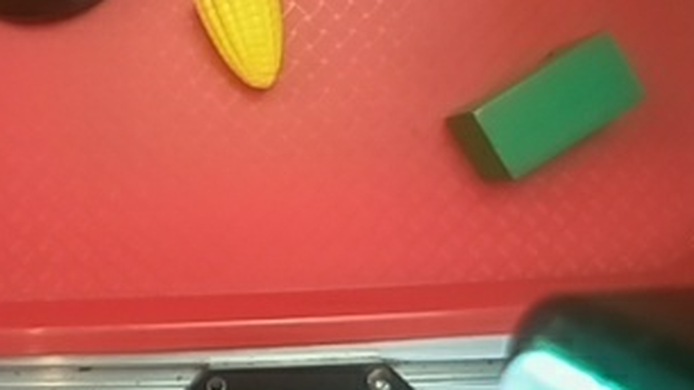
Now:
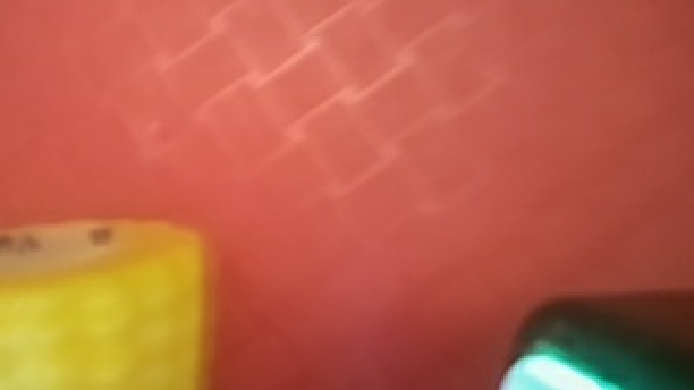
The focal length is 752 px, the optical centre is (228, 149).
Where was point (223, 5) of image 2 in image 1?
out of view
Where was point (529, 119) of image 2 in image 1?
out of view
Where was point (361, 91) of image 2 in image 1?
out of view
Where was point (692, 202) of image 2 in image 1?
out of view
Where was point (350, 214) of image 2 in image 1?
out of view
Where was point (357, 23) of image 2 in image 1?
out of view
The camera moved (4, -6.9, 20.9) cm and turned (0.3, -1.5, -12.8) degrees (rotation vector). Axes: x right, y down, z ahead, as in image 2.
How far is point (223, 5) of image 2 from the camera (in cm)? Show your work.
Match in image 1: out of view, so can't triangulate
Depth ~ 9.0 cm
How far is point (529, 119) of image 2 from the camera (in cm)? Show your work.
Match in image 1: out of view, so can't triangulate
Depth ~ 8.9 cm
